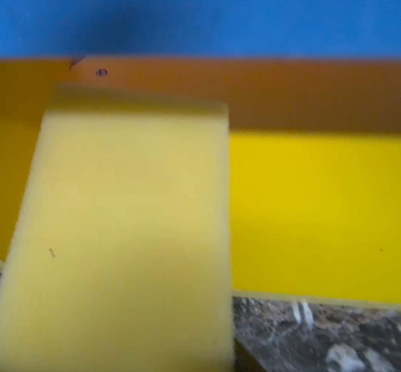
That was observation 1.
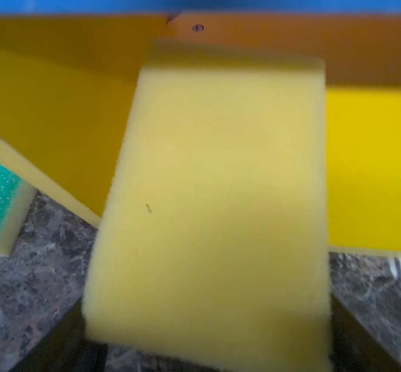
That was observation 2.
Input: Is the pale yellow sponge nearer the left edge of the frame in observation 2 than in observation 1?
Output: no
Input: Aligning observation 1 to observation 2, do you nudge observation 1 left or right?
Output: right
